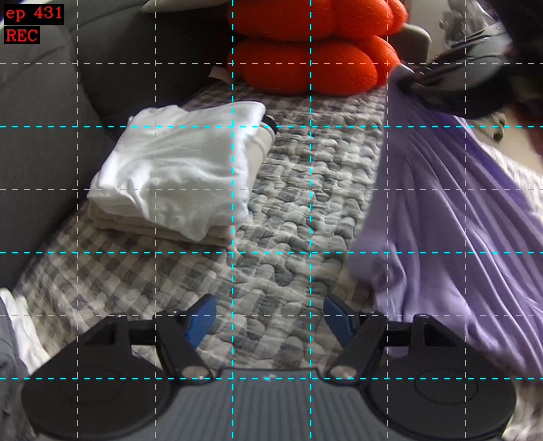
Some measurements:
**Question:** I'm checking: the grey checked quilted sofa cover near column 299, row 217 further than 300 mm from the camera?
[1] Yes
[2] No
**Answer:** [2] No

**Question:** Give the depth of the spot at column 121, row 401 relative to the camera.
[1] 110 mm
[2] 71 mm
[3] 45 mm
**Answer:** [3] 45 mm

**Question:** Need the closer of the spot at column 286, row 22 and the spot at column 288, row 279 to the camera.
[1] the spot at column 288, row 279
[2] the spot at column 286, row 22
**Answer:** [1] the spot at column 288, row 279

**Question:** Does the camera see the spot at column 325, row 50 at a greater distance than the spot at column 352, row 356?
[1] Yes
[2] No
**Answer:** [1] Yes

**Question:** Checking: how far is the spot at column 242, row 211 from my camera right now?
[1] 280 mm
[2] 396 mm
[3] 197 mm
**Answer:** [3] 197 mm

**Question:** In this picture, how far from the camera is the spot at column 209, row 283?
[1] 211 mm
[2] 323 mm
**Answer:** [1] 211 mm

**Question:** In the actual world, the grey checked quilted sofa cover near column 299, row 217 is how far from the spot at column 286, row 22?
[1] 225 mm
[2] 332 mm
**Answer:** [2] 332 mm

